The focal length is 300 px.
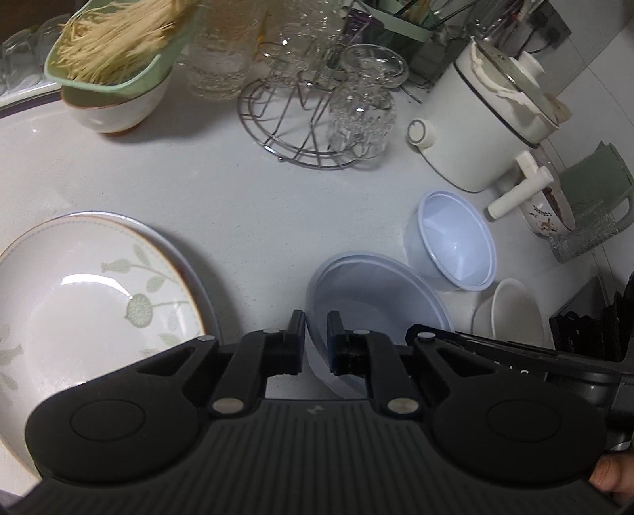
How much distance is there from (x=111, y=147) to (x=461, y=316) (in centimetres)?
41.5

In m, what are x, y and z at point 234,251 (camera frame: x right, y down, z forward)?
(-0.068, 0.003, 0.241)

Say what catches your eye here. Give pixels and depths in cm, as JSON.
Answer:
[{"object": "translucent bluish bowl", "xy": [373, 305], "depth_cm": 22.5}, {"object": "white counter", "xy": [246, 206], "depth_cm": 26.2}]

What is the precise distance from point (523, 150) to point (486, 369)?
1.180ft

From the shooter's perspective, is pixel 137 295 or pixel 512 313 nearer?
pixel 137 295

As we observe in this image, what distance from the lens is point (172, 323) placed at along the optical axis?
0.17 m

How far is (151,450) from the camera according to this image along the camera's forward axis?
0.04m

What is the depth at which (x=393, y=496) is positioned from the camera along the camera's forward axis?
0.03 metres

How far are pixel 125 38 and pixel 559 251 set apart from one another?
2.410ft

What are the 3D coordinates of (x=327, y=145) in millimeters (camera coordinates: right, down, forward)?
(13, -119, 330)

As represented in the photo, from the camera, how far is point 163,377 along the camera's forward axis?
0.07m

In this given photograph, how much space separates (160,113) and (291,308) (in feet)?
0.82

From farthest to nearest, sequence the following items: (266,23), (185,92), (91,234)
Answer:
1. (185,92)
2. (266,23)
3. (91,234)

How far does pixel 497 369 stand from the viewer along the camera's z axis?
0.07 metres

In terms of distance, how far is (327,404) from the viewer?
0.06m

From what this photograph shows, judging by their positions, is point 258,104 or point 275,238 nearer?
point 275,238

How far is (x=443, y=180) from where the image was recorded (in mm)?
396

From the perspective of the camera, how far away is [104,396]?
52 millimetres
